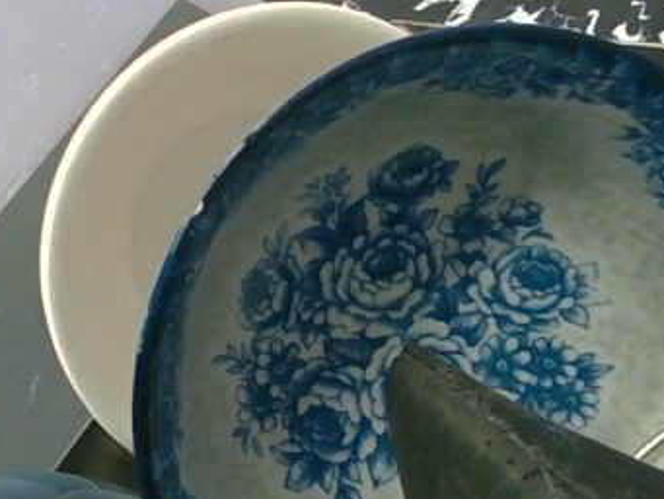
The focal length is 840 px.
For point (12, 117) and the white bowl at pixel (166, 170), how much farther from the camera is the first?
Something like 34.3 cm.
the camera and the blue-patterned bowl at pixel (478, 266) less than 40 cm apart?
Yes.
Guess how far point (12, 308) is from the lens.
About 43.4 cm.
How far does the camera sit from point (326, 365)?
Maybe 18.3 cm.
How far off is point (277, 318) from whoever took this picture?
Somewhere near 17.6 cm.
